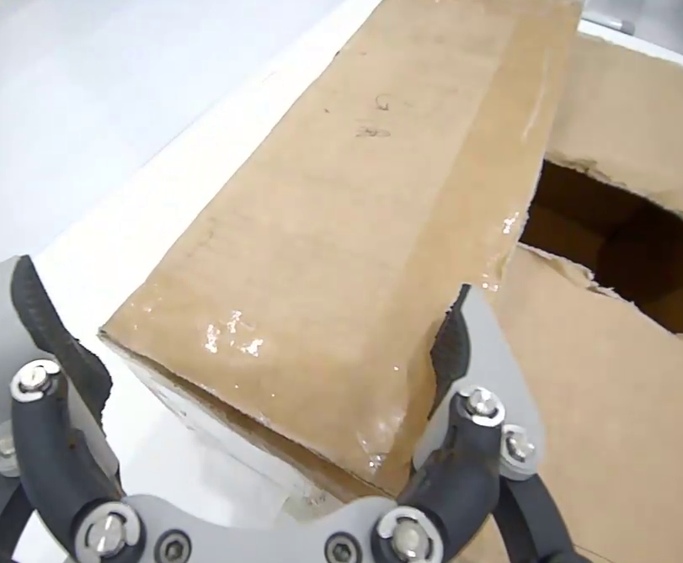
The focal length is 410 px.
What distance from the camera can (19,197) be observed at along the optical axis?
3.708ft

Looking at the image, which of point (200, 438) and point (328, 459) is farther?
point (200, 438)

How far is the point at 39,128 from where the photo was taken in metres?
1.292

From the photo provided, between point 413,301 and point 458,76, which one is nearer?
point 413,301

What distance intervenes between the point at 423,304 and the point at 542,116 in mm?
126

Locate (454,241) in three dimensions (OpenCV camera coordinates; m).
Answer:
(0.042, -0.015, 0.164)

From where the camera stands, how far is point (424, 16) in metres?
0.257

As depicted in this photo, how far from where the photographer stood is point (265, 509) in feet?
0.841

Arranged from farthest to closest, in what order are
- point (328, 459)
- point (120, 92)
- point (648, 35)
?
point (648, 35) → point (120, 92) → point (328, 459)

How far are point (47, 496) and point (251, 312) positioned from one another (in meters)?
0.086

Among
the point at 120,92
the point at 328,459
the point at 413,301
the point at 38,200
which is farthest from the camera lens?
the point at 120,92

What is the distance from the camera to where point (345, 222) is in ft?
0.539

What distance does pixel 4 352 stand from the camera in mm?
68

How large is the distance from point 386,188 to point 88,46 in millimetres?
2054

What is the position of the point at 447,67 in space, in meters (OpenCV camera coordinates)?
(0.057, -0.116, 0.229)

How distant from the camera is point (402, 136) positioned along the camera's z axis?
0.642 ft

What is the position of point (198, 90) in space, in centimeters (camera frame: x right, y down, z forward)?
(-54.3, -74.4, 146.8)

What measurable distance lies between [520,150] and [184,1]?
221.4 cm

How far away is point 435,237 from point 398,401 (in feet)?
0.217

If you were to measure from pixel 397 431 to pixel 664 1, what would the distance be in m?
2.807

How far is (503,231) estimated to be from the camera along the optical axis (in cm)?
16.9

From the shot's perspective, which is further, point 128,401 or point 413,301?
point 128,401

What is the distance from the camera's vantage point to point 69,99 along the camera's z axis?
138.0cm
